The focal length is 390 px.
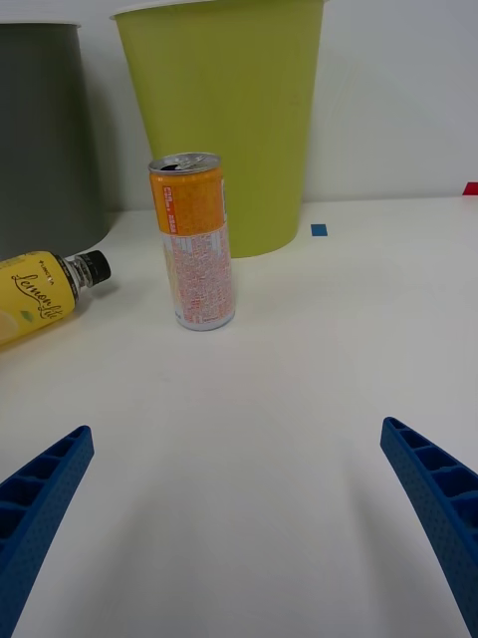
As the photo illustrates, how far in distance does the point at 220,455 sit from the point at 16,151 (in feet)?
1.219

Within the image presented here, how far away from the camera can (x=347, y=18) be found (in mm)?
450

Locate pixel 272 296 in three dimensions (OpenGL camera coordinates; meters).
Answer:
(0.033, 0.022, -0.372)

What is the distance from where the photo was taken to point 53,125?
0.408m

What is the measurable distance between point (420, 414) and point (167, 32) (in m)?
0.345

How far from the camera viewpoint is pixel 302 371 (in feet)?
0.936

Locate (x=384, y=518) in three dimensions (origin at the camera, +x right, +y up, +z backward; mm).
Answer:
(74, -100, -194)

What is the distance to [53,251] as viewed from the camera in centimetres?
46.6

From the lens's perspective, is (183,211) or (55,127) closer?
(183,211)

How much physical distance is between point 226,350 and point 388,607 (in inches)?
7.51

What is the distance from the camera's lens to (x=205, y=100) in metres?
0.339

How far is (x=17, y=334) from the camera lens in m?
0.322

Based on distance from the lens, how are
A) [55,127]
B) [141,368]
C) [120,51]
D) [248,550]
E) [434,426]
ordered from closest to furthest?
[248,550], [434,426], [141,368], [55,127], [120,51]

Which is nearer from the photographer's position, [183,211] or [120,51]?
[183,211]

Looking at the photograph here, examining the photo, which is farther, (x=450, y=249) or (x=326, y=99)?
(x=326, y=99)

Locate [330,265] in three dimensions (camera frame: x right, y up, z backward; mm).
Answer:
(98, 58, -414)

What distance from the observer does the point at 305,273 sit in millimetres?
404

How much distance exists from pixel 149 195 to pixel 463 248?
428 mm

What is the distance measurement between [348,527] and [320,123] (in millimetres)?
493

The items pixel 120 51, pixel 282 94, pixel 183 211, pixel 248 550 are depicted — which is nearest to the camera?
pixel 248 550

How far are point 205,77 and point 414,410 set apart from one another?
309 mm

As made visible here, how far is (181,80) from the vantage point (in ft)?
1.091

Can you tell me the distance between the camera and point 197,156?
28.7cm
